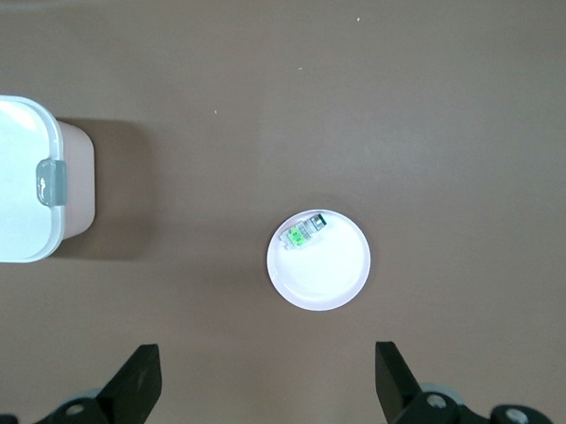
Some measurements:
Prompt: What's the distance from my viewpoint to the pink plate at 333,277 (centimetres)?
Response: Around 66.3 cm.

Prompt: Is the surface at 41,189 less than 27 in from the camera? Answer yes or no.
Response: Yes.

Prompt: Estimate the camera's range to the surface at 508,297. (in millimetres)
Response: Around 654 mm.

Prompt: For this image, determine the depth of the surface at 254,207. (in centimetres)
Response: Around 66.5 cm.

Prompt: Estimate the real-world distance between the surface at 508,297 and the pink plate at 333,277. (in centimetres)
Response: Around 32.6 cm.

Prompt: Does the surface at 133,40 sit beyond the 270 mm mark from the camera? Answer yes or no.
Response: Yes.

